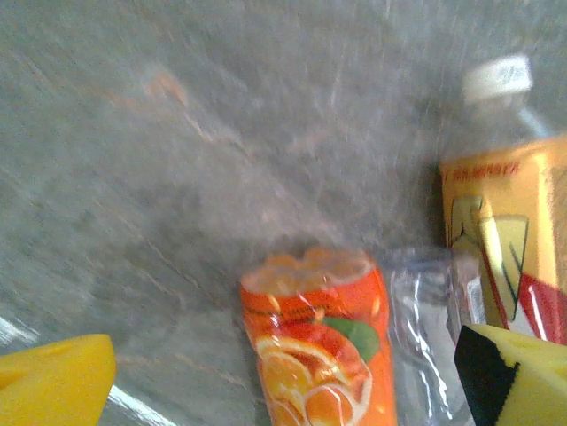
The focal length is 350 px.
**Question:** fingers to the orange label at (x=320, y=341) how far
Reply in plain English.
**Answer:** Distance from the fingertips to the orange label at (x=320, y=341): 1.6 in.

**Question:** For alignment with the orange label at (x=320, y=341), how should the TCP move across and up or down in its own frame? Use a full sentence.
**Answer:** It's 0.5 in to the right and 1.1 in down in the gripper's frame.

